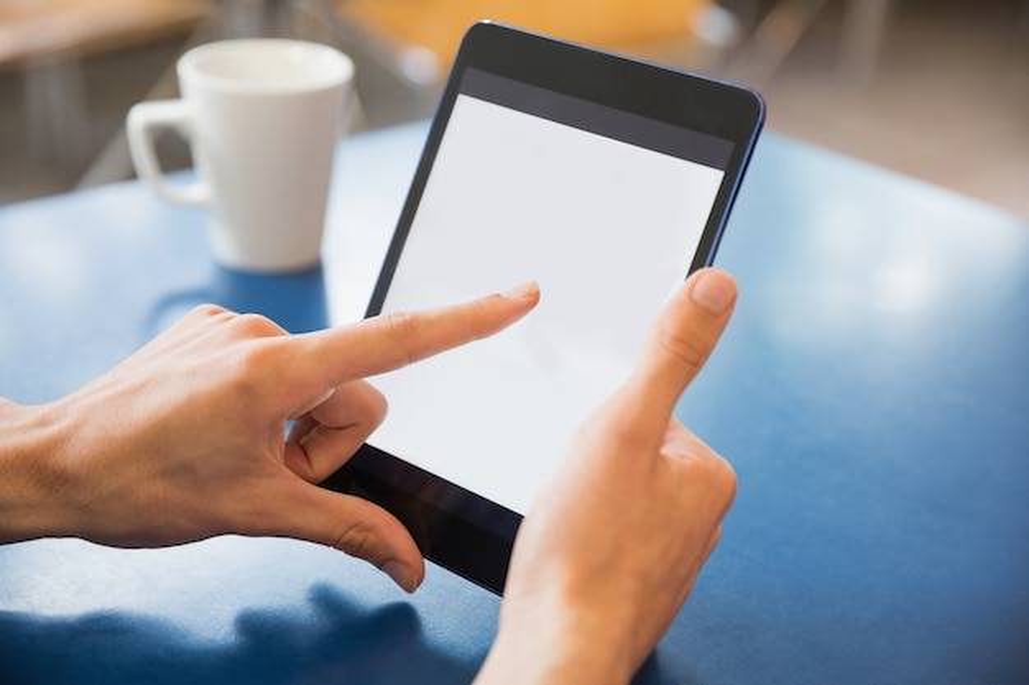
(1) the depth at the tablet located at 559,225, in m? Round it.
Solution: 0.66 m
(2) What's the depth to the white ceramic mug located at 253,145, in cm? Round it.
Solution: 83 cm
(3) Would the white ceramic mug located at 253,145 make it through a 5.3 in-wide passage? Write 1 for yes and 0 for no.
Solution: 1
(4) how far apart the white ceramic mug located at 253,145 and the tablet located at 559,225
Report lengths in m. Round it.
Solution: 0.22 m
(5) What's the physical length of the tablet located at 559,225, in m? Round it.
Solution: 0.19 m
